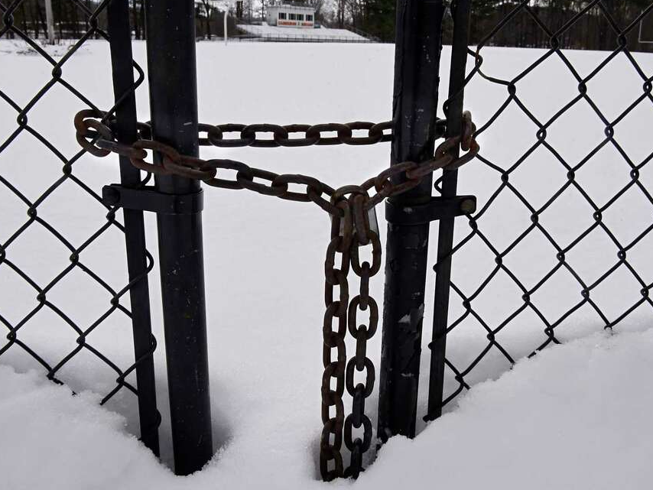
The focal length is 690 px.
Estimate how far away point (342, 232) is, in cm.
67.0
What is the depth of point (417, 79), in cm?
67.6
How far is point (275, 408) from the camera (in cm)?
70.3
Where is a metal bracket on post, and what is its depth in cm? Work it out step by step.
Position in the image: (153, 200)
Edge pixels: (102, 193), (203, 206)
Size in pixels = √((203 - 102)² + (206 - 193)²) = 102 px
Actual size ≈ 10.0 cm
Distance from the camera = focal length · actual size / size in pixels = 690 · 10.0 / 102 = 67.6 cm
